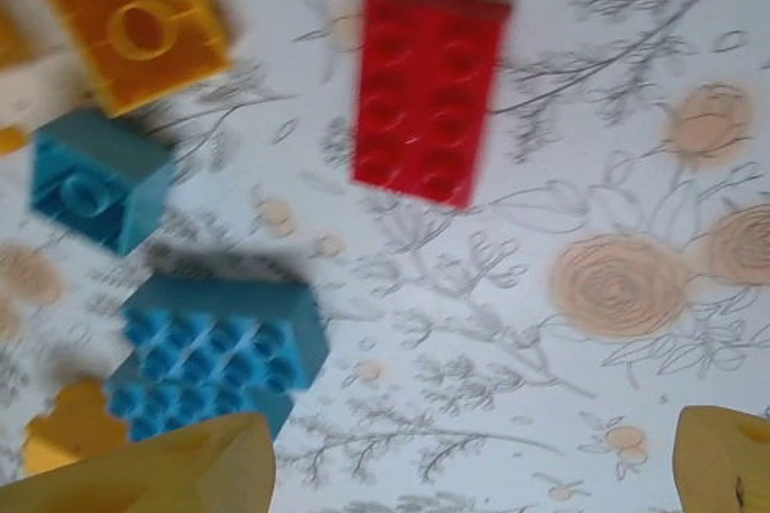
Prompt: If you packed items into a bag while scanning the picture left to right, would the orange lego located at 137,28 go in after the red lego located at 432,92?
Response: no

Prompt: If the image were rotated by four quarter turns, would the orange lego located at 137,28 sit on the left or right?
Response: left

